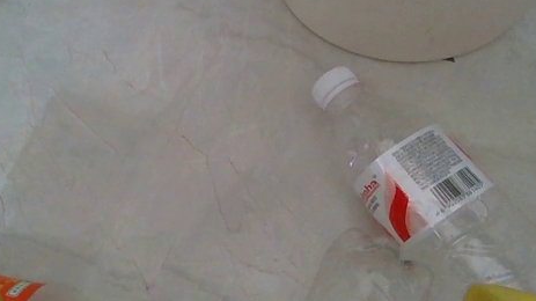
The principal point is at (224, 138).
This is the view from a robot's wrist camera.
> Estimate where the red-and-white label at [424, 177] is relative to the camera in 3D, returning x, y, z in metres with axes x forward, y left, z up.
(0.256, -0.112, -0.022)
